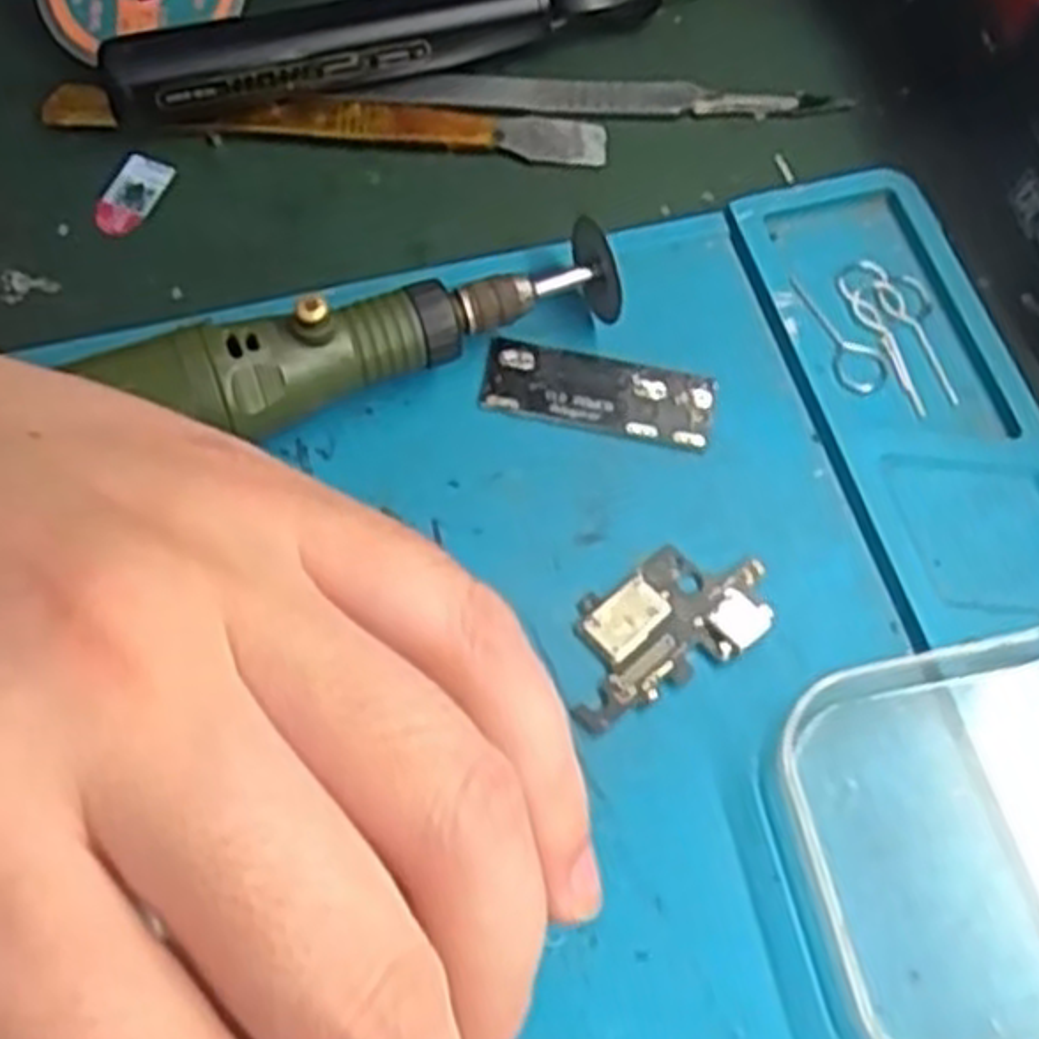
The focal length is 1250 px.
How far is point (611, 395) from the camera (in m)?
0.24
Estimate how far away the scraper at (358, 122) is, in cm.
27.2
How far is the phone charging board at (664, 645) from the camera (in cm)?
22.0
